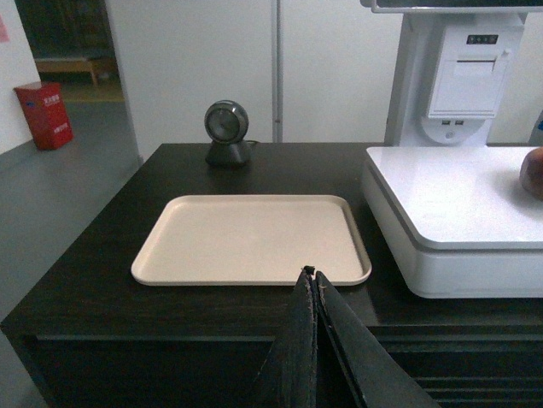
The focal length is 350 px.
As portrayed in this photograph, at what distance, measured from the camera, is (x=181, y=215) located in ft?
1.86

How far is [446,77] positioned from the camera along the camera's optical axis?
0.56 m

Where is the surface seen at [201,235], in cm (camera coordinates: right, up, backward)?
(-10.4, -4.7, -51.4)

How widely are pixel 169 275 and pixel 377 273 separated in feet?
0.86

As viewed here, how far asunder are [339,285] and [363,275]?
3.2 cm

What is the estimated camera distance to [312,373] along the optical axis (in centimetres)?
6.2

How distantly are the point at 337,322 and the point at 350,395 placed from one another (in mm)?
15

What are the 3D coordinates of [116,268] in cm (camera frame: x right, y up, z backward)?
(-20.2, -8.4, -45.2)

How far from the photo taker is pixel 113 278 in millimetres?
435

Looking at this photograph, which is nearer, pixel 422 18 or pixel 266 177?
pixel 422 18

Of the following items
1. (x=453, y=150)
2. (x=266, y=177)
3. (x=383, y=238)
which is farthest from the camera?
(x=266, y=177)

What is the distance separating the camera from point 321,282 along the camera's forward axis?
0.300ft

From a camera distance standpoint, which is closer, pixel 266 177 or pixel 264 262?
pixel 264 262

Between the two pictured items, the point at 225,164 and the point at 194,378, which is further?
the point at 225,164

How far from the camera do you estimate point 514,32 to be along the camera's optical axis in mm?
533

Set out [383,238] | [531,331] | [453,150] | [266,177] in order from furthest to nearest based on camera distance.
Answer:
[266,177], [453,150], [383,238], [531,331]

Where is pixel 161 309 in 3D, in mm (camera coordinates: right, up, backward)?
(-124, -119, -388)

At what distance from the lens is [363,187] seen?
58.2 centimetres

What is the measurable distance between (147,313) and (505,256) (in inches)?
15.20

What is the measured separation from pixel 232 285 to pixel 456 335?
0.830ft

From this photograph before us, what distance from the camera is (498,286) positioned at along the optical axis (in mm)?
356

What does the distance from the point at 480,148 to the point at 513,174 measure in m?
0.11

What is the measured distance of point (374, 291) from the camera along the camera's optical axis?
40.1 centimetres
